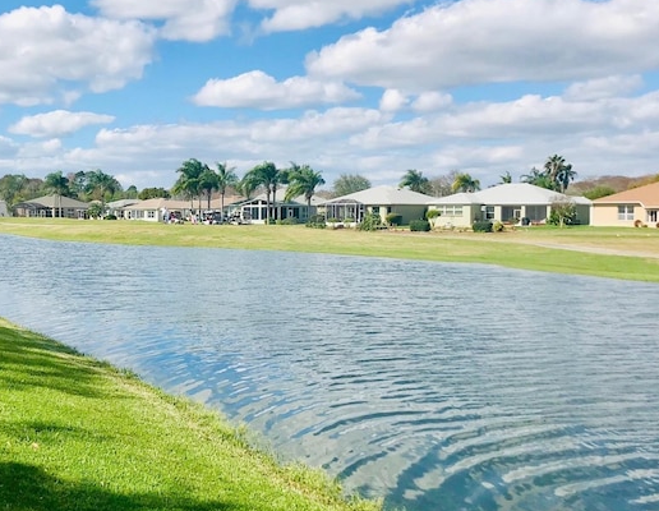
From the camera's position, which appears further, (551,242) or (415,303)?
(551,242)

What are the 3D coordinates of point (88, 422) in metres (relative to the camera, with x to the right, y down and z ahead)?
(-3.16, 2.19, 9.26)

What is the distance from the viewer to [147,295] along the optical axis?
92.2ft

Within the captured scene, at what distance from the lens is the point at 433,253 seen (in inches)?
2214

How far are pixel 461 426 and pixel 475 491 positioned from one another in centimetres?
258

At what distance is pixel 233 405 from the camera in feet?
41.6

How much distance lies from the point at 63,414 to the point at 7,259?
4231cm

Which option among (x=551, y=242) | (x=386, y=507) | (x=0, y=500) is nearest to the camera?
(x=0, y=500)

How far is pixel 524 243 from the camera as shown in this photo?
6154cm

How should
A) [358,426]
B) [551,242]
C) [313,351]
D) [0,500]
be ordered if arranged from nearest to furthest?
[0,500]
[358,426]
[313,351]
[551,242]

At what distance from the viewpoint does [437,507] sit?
8596 mm

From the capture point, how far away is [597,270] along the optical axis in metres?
41.8

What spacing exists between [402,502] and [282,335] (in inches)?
446

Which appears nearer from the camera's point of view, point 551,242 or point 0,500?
point 0,500

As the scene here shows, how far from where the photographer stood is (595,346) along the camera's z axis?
18744 millimetres

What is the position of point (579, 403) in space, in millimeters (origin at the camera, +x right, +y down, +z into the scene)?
(4639, 2743, 13227)

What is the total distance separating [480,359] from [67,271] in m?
28.6

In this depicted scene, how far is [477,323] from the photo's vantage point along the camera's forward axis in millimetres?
22217

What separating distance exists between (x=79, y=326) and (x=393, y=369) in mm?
9885

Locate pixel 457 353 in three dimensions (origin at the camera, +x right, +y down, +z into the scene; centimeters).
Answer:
(318, 242, 1759)

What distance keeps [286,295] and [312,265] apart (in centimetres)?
1673

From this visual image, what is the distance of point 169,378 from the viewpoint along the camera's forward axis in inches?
574

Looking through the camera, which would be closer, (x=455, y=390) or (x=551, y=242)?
(x=455, y=390)
